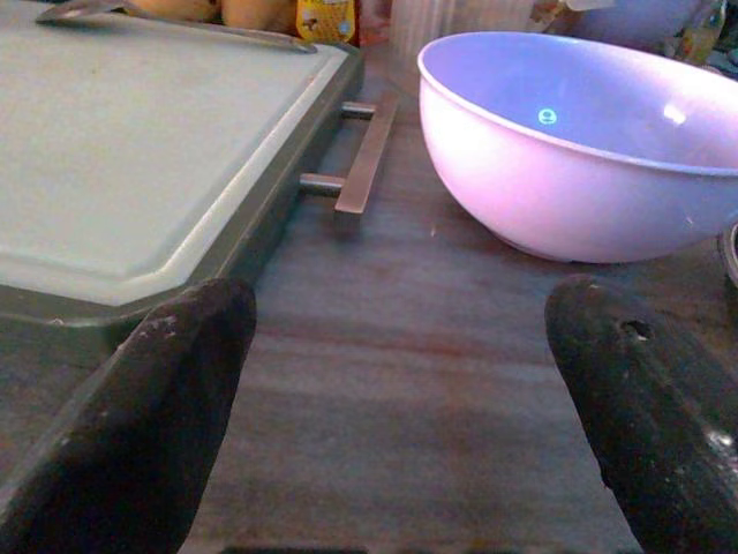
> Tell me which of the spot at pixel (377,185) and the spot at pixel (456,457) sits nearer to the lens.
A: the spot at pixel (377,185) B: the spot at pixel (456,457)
B
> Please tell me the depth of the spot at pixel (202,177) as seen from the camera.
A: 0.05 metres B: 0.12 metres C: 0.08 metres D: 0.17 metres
D
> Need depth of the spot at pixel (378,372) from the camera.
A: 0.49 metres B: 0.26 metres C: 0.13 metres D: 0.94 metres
C
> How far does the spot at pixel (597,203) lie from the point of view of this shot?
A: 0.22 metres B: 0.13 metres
B
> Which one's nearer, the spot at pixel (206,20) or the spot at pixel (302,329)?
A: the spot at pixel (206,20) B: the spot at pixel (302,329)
B
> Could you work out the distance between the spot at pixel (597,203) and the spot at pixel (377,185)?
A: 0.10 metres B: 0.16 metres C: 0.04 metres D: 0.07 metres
A
